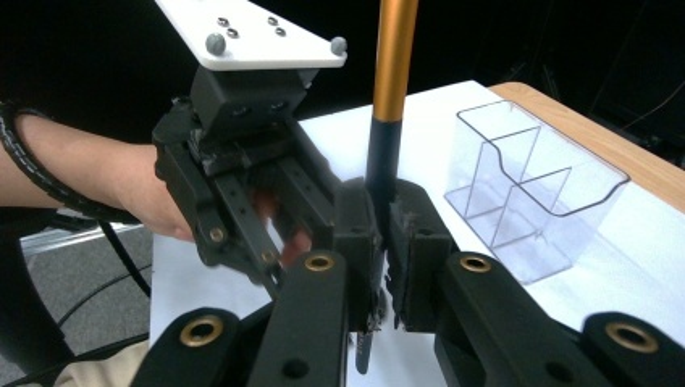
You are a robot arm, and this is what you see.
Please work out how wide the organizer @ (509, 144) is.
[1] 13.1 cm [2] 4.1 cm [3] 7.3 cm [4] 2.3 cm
1
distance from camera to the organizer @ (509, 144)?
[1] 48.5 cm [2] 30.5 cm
2
